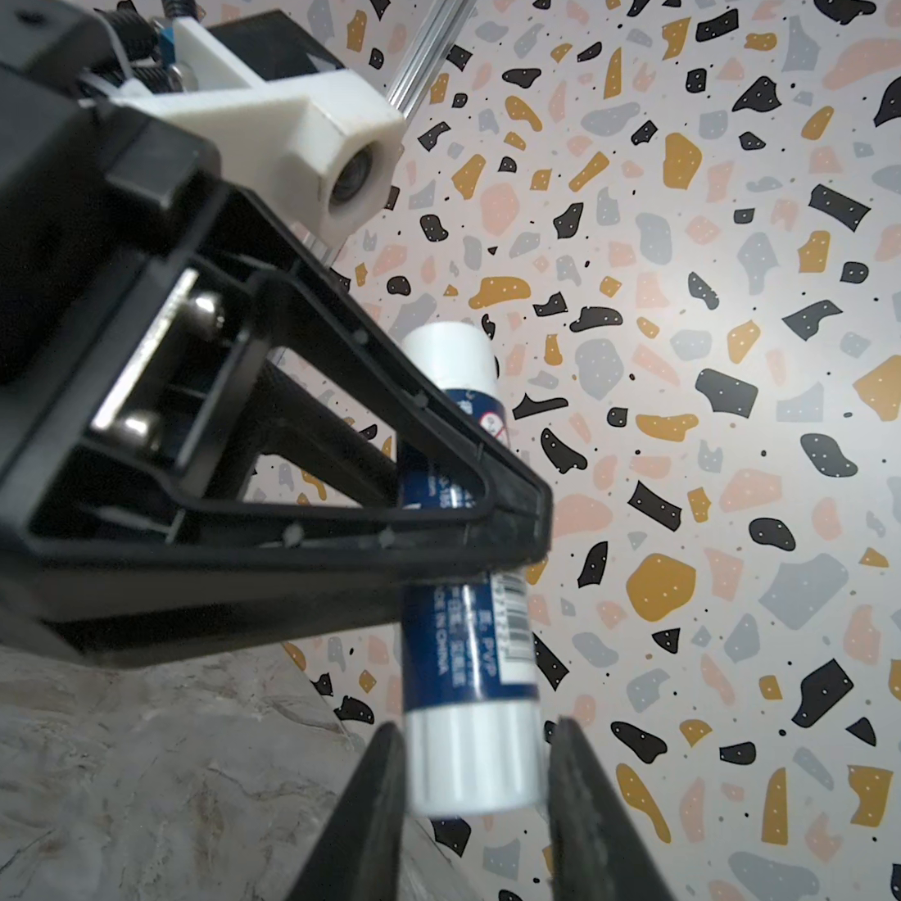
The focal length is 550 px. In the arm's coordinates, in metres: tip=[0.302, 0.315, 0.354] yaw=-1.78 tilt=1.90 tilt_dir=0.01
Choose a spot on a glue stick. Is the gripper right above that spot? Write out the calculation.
Glue stick: pixel (467, 653)
Spot straight below the gripper: (470, 749)
Offset right in the image ≈ -0.008 m
Offset up in the image ≈ 0.000 m
Image right, in the arm's axes = (cos(yaw), sin(yaw)) = (cos(-1.78), sin(-1.78)) = (-0.208, -0.978)
Image up, in the arm's axes = (-sin(yaw), cos(yaw)) = (0.978, -0.208)
Move = offset right · image right + offset up · image up = -0.008 · (-0.208, -0.978) + 0.000 · (0.978, -0.208) = (0.002, 0.008) m
New position = tip + move = (0.302, 0.315) + (0.002, 0.008) = (0.304, 0.323) m
Length of the move = √(0.002² + 0.008²) = 0.008 m
Lined up (within 0.02 m)? 0.008 < 0.02, so yes
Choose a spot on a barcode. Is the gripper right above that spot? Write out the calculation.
Barcode: pixel (512, 620)
Spot straight below the gripper: (470, 749)
Offset right in the image ≈ -0.003 m
Offset up in the image ≈ 0.006 m
Image right, in the arm's axes = (cos(yaw), sin(yaw)) = (cos(-1.78), sin(-1.78)) = (-0.208, -0.978)
Image up, in the arm's axes = (-sin(yaw), cos(yaw)) = (0.978, -0.208)
Move = offset right · image right + offset up · image up = -0.003 · (-0.208, -0.978) + 0.006 · (0.978, -0.208) = (0.006, 0.002) m
New position = tip + move = (0.302, 0.315) + (0.006, 0.002) = (0.308, 0.317) m
Length of the move = √(0.006² + 0.002²) = 0.006 m
Lined up (within 0.02 m)? 0.006 < 0.02, so yes
